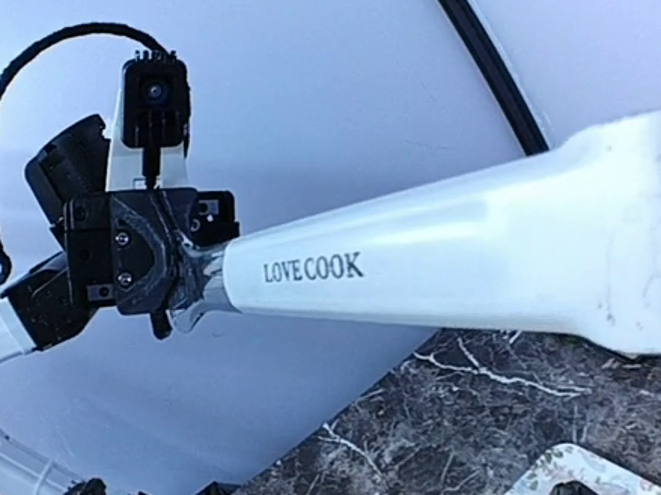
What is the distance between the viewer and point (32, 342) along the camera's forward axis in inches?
13.57

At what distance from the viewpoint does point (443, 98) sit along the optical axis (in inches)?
29.27

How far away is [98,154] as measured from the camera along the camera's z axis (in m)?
0.325

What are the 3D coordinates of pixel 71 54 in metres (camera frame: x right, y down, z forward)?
(-0.329, -0.247, 0.571)

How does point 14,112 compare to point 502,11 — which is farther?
point 502,11

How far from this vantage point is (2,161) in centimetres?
56.2

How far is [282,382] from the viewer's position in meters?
0.719

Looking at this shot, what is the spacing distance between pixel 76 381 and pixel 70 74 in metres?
0.406

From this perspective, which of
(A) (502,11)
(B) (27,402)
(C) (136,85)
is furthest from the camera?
(A) (502,11)

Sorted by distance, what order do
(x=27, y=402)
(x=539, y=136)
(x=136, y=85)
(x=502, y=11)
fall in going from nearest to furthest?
(x=136, y=85)
(x=27, y=402)
(x=502, y=11)
(x=539, y=136)

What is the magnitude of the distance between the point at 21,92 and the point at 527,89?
72.0 centimetres

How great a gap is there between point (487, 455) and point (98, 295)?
0.401 m

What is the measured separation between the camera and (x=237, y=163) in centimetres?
66.1

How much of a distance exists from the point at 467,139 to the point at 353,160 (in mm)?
192

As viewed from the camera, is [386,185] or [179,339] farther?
[386,185]

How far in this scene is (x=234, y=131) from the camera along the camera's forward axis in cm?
65.5

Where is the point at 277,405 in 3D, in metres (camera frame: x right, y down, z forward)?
(-0.076, 0.228, 0.721)

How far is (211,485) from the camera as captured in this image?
0.702 m

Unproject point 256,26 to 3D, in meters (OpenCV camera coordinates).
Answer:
(-0.098, -0.296, 0.644)

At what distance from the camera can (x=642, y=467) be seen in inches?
13.91

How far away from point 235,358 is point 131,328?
149 mm

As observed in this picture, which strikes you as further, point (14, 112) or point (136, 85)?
point (14, 112)

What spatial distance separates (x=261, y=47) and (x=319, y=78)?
0.300 ft
